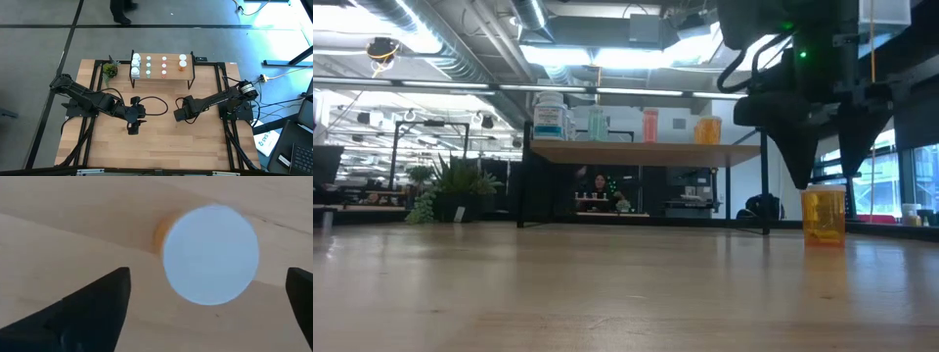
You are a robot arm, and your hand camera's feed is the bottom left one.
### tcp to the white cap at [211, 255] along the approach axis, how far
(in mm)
6mm.

